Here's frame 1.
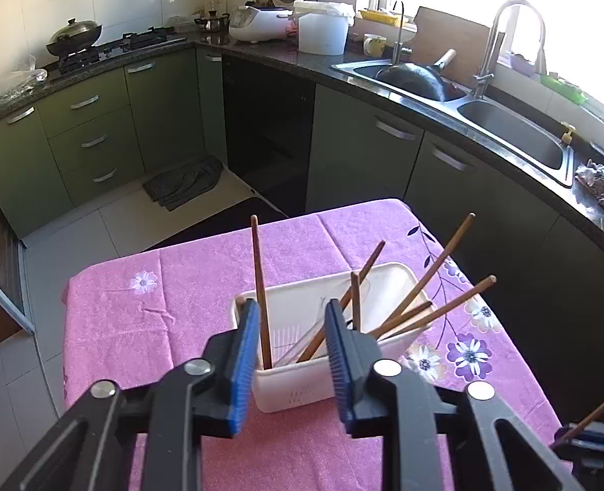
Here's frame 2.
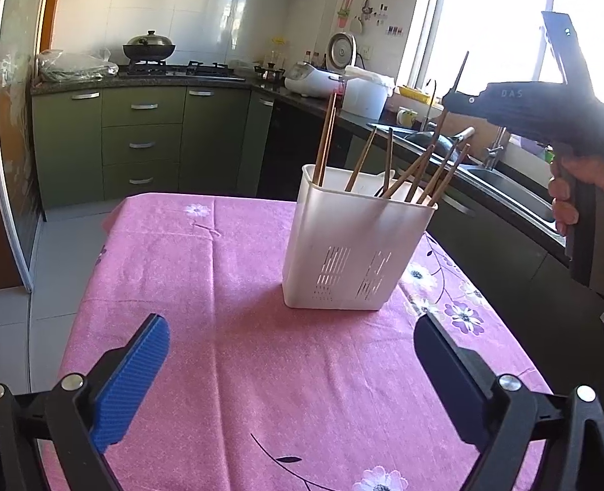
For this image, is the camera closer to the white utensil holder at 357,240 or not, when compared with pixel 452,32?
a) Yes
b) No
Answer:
a) Yes
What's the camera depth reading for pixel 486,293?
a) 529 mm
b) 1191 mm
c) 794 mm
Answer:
c) 794 mm
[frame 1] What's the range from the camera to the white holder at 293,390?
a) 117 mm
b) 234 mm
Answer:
b) 234 mm
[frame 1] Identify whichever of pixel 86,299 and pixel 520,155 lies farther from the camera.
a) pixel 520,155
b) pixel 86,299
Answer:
a) pixel 520,155
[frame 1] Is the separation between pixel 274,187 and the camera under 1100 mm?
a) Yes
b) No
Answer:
b) No
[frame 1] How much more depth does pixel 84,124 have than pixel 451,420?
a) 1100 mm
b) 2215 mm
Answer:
a) 1100 mm
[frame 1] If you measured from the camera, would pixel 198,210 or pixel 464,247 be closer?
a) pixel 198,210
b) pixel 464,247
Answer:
b) pixel 464,247
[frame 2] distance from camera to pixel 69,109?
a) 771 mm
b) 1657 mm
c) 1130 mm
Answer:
c) 1130 mm
